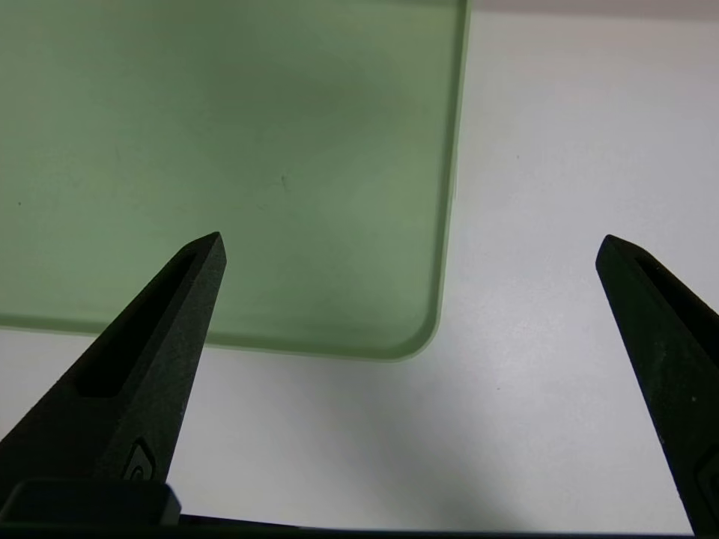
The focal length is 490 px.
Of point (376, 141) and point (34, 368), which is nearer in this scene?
point (376, 141)

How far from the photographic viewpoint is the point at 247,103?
1.030ft

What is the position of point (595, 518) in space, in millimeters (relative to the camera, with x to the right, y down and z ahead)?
(172, 182, 348)

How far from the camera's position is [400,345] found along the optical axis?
0.34m

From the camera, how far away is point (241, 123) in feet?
1.04

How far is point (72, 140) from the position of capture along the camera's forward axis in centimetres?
32.4

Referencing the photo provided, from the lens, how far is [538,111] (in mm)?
306

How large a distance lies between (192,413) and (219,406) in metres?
0.02

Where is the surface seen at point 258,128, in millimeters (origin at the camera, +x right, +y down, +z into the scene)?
(-65, -92, 316)

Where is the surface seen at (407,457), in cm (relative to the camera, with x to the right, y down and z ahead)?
(3.5, 13.6, 35.0)

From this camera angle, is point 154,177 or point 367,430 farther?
point 367,430

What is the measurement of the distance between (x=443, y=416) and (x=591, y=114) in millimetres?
224

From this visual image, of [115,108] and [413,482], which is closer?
[115,108]

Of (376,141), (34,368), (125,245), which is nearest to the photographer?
(376,141)

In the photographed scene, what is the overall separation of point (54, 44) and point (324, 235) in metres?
0.21

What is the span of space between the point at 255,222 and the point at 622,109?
9.69 inches

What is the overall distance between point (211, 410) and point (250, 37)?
256mm

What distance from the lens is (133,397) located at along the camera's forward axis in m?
0.07

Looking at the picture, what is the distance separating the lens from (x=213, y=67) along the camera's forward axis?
1.022ft

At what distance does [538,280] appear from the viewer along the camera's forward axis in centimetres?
32.3

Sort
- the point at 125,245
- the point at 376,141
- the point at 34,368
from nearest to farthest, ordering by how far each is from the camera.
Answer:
the point at 376,141 → the point at 125,245 → the point at 34,368

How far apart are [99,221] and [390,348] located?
8.52 inches

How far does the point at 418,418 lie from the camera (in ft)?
1.13
